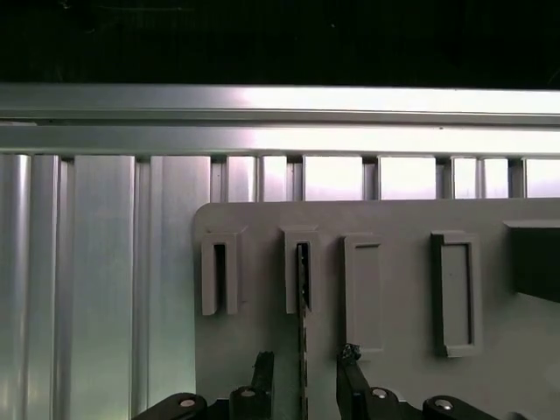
Which is further into the scene, the spot at (80, 61) or the spot at (428, 298)?
The spot at (80, 61)
Depth of the spot at (239, 35) minus depth of the spot at (388, 161)? A rough figure will do.
75 cm
Which one's further back, the spot at (87, 52) or the spot at (319, 160)?
The spot at (87, 52)
Could you estimate how far the spot at (271, 64) is from the camera? A rough figure will do.
94 cm
what's the real distance the spot at (428, 298) to the spot at (239, 35)
A rough figure will do.
95 cm
